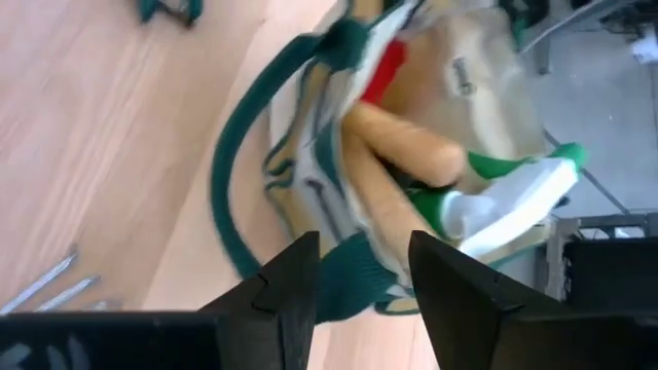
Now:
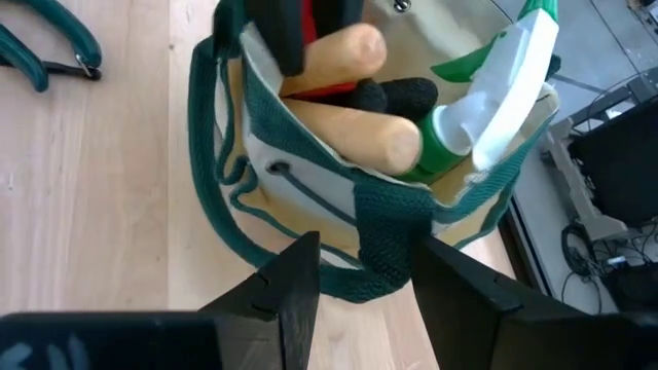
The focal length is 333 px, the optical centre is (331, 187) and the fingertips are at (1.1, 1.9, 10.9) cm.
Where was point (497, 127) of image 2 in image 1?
[488, 235]
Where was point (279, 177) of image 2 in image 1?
[310, 189]
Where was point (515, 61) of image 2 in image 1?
[527, 190]
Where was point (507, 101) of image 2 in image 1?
[506, 218]
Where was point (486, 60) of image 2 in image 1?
[509, 174]
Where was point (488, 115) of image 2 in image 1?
[487, 221]
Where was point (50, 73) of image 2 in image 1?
[157, 8]
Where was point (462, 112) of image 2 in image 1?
[469, 206]
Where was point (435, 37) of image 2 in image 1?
[481, 129]
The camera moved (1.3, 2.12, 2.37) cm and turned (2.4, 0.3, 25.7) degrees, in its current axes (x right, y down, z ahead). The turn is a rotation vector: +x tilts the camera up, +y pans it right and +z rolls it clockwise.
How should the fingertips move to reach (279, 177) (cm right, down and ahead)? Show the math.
Match in image 1: (310, 189)
Lens distortion: small
With the camera's turn undone = (310, 189) rotated by (-2.4, -0.3, -25.7) degrees = (314, 212)
Disparity in x = 314 − 279 = 35 px
Pixels from centre = 314 − 331 = -17 px
Depth = (focal length × move right − pixels from centre × move ahead) ÷ disparity = (333 × 1.3 − (-17) × 2.37) ÷ 35 = (432.9 − (-40.29)) ÷ 35 = 473.19 ÷ 35 = 13.5 cm
Right of the camera = (x − centre x) × depth ÷ focal length = (279 − 331) × 13.5 ÷ 333 = -2.1 cm
Down from the camera = (y − centre y) × depth ÷ focal length = (177 − 187) × 13.5 ÷ 333 = -0.4 cm
Offset = (right, down, depth) − fingertips = (-2.1, -0.4, 13.5) − (1.1, 1.9, 10.9) = (-3.2, -2.3, 2.6) cm
Would the fingertips close on that exact spot? no
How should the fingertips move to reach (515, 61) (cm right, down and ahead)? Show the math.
Match in image 1: (527, 190)
Lens distortion: small
With the camera's turn undone = (527, 190) rotated by (-2.4, -0.3, -25.7) degrees = (509, 119)
Disparity in y = 119 − 61 = 58 px
Pixels from centre = 119 − 187 = -68 px
Depth = (focal length × move down − pixels from centre × move ahead) ÷ disparity = (333 × 2.12 − (-68) × 2.37) ÷ 58 = (705.96 − (-161.16)) ÷ 58 = 867.12 ÷ 58 = 15.0 cm
Right of the camera = (x − centre x) × depth ÷ focal length = (515 − 331) × 15.0 ÷ 333 = 8.3 cm
Down from the camera = (y − centre y) × depth ÷ focal length = (61 − 187) × 15.0 ÷ 333 = -5.7 cm
Offset = (right, down, depth) − fingertips = (8.3, -5.7, 15.0) − (1.1, 1.9, 10.9) = (7.2, -7.6, 4.1) cm
Would the fingertips close on that exact spot? no
